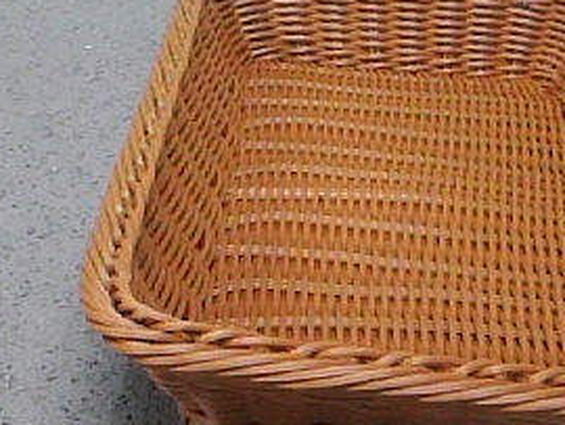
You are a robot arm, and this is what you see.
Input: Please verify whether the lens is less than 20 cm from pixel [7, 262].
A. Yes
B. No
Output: B. No
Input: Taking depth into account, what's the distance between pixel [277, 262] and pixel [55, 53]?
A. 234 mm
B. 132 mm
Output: A. 234 mm
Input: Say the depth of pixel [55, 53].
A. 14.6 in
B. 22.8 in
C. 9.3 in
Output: B. 22.8 in
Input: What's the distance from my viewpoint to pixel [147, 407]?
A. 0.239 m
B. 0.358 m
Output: B. 0.358 m
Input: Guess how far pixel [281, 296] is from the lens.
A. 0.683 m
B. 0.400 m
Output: B. 0.400 m
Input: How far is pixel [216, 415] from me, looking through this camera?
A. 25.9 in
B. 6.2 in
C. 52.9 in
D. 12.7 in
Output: D. 12.7 in
